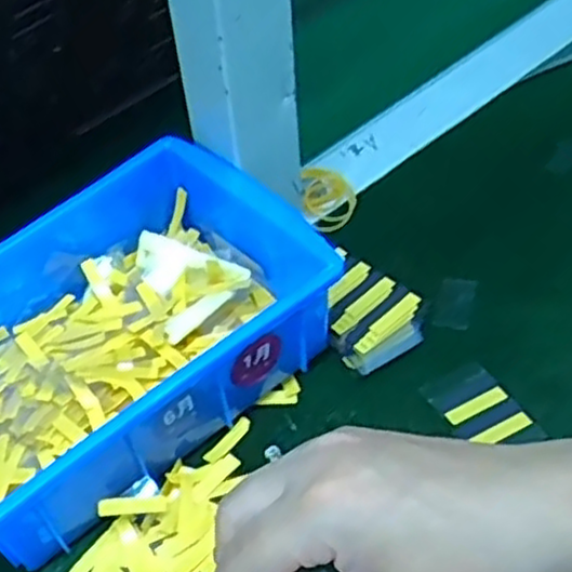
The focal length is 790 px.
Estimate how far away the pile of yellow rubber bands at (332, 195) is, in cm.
45.7
